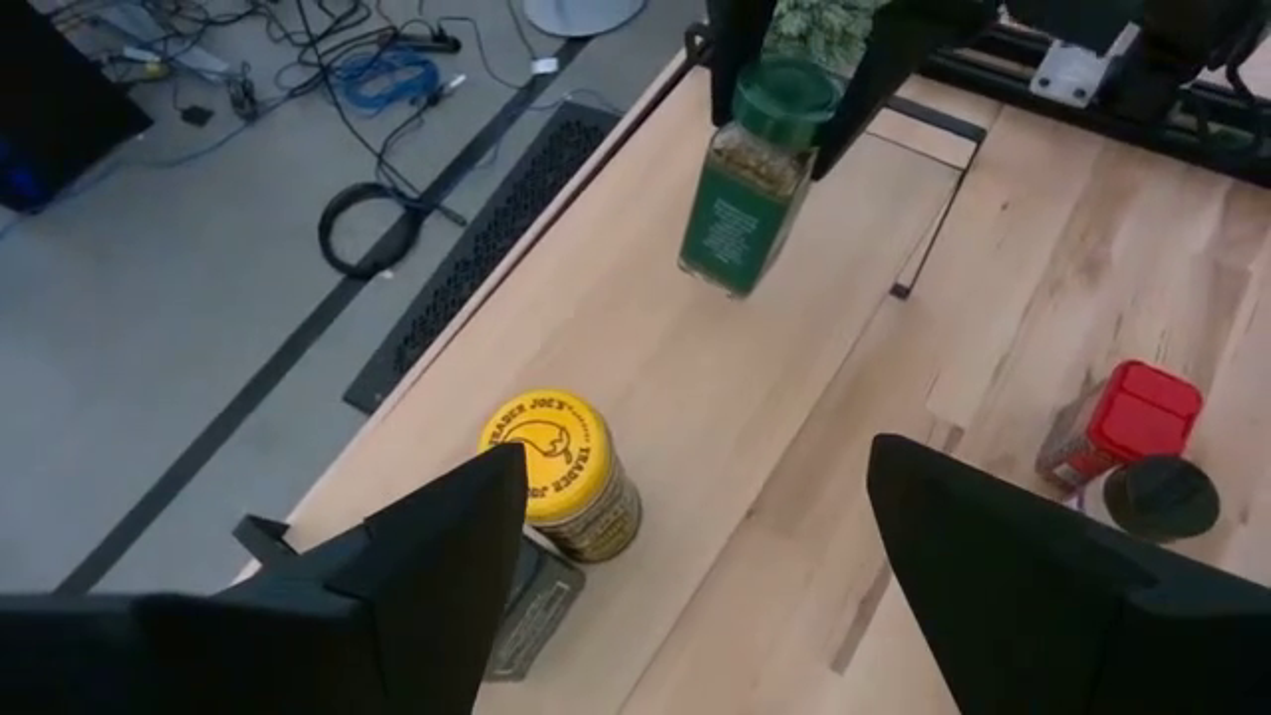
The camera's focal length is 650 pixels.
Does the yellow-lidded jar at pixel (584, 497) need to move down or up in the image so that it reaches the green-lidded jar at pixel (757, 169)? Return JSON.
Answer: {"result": "up"}
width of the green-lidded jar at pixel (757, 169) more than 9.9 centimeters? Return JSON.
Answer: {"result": false}
